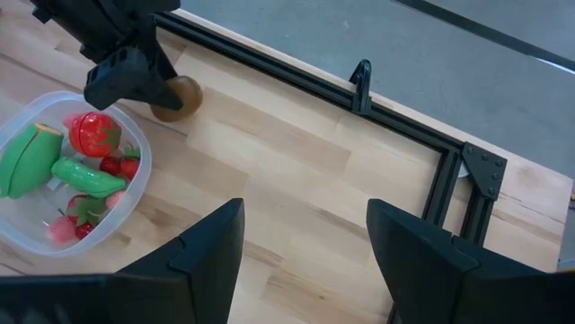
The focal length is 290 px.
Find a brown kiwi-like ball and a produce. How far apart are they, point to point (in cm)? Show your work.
Brown kiwi-like ball: pixel (184, 85), depth ≈ 35.2 cm
Produce: pixel (91, 181), depth ≈ 32.4 cm
Gap in the image plane ≈ 14.8 cm
Depth gap = 35.2 - 32.4 = 2.8 cm
Straight-line distance = √(gap in the image plane² + depth gap²) = √(14.8² + 2.8²) = 15.1 cm
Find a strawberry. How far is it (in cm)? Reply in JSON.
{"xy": [110, 166], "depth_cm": 34.7}
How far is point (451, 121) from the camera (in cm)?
130.1
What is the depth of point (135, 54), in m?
0.243
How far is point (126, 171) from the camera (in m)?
0.348
